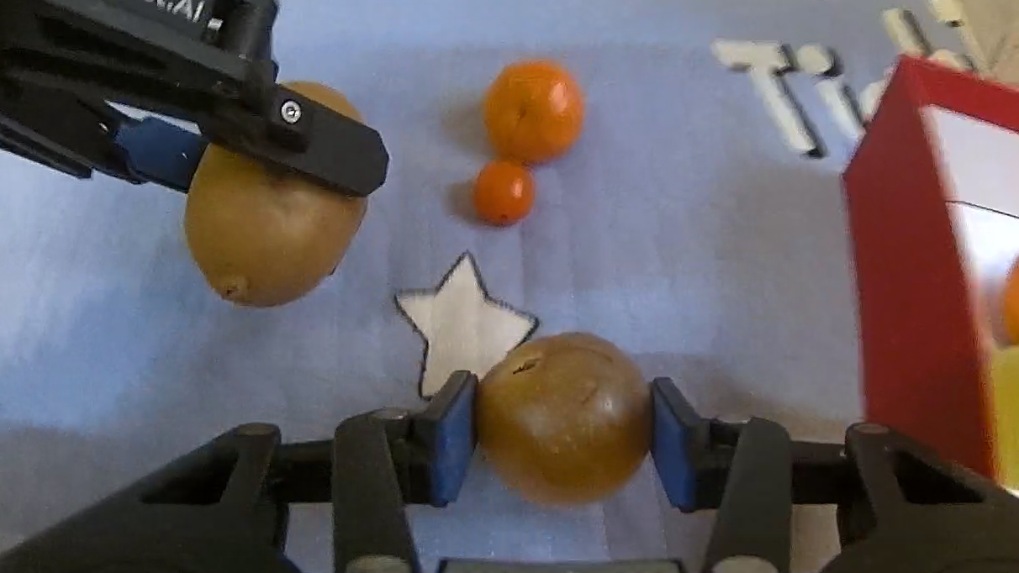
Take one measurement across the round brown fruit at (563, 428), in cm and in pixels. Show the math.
Actual size ≈ 3.6 cm
Edges: (559, 335), (568, 505)
Apparent size = √((568 − 559)² + (505 − 335)²) = 170 px
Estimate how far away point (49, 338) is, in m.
0.174
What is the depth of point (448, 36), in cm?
27.9
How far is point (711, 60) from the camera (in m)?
0.285
